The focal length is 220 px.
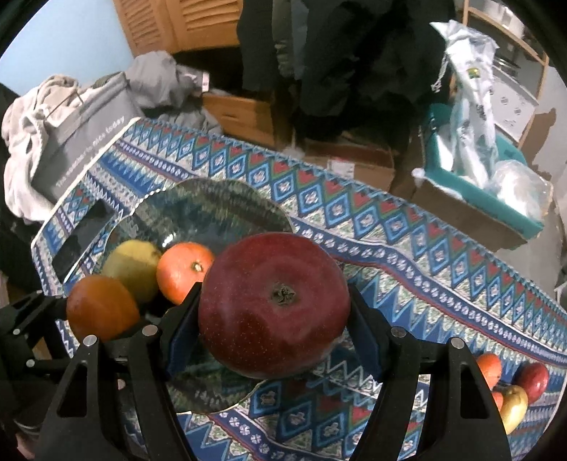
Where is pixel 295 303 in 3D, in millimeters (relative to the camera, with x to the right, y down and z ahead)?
(4, 26, 76)

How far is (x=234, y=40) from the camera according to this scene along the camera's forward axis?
46.0cm

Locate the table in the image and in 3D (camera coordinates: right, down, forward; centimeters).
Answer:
(409,256), at (12.7, 2.6, 19.6)

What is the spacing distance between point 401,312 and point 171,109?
84.7 cm

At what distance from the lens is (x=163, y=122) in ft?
1.180

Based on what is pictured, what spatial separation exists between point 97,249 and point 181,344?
0.311 meters

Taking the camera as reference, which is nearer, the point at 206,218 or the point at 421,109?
the point at 206,218

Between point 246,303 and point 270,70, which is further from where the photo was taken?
point 270,70

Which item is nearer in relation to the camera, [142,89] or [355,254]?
[355,254]

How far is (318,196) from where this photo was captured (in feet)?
0.846

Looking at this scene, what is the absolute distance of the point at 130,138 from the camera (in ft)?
1.191

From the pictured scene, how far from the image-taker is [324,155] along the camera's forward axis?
62.8cm

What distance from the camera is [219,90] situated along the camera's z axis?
2.424 feet

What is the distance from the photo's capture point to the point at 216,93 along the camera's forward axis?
72.6 centimetres

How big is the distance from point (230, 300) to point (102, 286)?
11.5 cm

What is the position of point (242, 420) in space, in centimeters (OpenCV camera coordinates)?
(-3.4, 17.3, 14.5)

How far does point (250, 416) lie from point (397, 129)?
2.254ft

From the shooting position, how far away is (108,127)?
1.176ft

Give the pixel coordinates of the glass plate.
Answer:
(211, 198)
